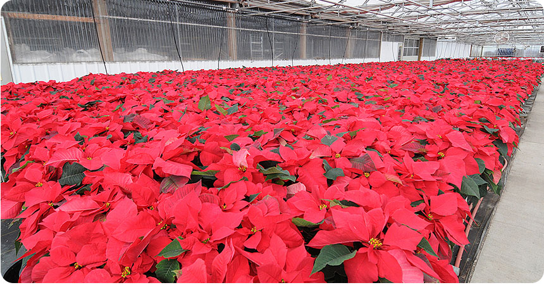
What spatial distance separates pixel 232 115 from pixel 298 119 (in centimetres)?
34

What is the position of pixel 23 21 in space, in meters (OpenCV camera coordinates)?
(-4.09, -2.00, 4.71)

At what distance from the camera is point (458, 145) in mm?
864

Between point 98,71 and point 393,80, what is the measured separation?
539cm

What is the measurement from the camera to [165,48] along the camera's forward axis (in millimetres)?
6578

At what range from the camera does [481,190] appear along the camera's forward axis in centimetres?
90

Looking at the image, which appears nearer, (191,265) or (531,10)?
(191,265)

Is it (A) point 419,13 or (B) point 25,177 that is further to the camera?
(A) point 419,13

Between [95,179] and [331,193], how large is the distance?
62 cm

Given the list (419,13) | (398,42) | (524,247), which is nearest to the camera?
(524,247)

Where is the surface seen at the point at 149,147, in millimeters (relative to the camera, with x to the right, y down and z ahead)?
(-364, 16, 849)

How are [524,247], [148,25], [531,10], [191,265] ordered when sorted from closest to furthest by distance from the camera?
[191,265] < [524,247] < [148,25] < [531,10]

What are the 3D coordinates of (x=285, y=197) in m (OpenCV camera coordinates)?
(0.03, 0.13, 0.68)

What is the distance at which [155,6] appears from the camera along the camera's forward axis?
6.17 meters

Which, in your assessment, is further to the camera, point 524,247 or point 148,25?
point 148,25

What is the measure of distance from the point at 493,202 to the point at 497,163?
1.48 metres

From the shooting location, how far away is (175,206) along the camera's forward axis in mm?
518

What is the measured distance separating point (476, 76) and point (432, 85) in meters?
1.24

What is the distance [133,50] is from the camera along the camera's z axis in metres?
6.07

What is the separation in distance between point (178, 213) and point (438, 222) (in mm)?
545

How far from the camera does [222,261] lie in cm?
43

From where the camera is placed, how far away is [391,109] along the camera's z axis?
151 centimetres

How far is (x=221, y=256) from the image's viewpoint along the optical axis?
44 cm
